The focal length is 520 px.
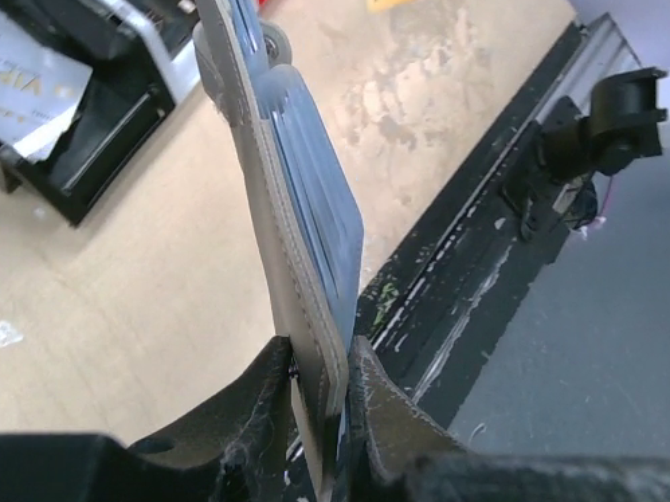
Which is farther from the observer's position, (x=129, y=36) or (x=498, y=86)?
(x=498, y=86)

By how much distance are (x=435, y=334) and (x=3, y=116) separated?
0.396m

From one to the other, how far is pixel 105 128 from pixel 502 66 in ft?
1.538

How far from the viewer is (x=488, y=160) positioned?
1.944 feet

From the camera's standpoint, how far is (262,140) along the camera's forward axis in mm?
118

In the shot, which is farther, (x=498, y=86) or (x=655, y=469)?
(x=498, y=86)

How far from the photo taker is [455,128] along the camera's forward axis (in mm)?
580

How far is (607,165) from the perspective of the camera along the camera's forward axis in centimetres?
54.1

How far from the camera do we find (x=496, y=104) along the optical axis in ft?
2.028

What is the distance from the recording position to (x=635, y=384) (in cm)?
63.7

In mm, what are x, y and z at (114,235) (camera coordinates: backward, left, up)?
(-391, 163, 11)

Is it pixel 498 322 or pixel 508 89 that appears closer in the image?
pixel 498 322

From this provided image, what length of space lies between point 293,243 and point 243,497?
61mm

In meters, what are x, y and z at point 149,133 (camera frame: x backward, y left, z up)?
(-0.387, 0.135, 0.086)

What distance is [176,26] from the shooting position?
42.5 cm

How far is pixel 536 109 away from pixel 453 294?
0.935 ft

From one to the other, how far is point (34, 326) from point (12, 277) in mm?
36

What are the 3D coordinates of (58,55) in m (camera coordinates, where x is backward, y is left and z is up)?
(-0.378, 0.197, 0.139)

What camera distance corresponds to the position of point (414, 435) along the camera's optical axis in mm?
80

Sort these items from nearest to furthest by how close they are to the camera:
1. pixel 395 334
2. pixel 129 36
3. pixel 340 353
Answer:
pixel 340 353 → pixel 129 36 → pixel 395 334

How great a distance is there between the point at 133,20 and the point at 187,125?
0.329ft

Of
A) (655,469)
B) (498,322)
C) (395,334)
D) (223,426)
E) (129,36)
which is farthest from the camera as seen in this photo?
(498,322)

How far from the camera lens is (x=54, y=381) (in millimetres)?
356
